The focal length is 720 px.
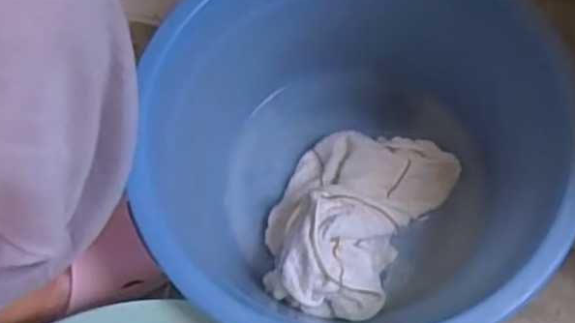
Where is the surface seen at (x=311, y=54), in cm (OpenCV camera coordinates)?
(2.5, -10.8, 72.2)

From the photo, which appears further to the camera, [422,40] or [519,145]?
[422,40]

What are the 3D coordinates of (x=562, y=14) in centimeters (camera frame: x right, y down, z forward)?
(30.9, -16.5, 77.1)

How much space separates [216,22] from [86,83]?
12.23 inches

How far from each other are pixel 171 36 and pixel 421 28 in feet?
0.778

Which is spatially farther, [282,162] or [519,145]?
[282,162]

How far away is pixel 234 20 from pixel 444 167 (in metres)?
0.249

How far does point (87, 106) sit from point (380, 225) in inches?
13.85

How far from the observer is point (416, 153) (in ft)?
2.267

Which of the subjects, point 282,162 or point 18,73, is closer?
point 18,73

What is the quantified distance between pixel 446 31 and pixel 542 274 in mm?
270

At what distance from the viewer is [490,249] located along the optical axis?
0.623m

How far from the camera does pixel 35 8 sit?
30.6 centimetres

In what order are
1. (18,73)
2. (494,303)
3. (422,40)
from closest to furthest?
(18,73) < (494,303) < (422,40)

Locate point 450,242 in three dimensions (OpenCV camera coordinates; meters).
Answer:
(0.157, 0.077, 0.675)

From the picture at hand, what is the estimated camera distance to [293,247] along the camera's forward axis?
628 millimetres

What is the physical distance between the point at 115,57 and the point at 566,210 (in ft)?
1.156

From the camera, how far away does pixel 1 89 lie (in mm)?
312

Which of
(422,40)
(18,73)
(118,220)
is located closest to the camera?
(18,73)

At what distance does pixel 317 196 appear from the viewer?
0.646 meters

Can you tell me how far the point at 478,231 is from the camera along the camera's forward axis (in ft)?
2.141

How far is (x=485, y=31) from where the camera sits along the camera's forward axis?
26.15 inches

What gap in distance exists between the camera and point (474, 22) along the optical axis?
2.188 feet
